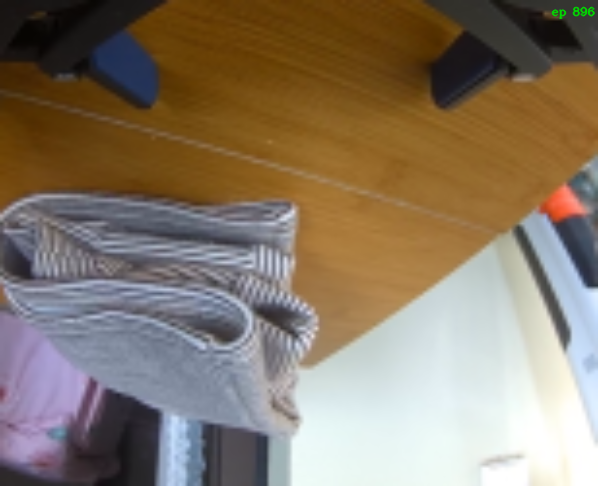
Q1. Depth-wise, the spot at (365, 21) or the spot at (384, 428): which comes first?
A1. the spot at (365, 21)

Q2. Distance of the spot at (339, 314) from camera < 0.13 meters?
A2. no

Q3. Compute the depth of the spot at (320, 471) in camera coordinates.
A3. 0.476 meters

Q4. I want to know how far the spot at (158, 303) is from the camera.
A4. 0.175 meters

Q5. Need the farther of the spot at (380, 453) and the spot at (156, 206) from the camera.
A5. the spot at (380, 453)

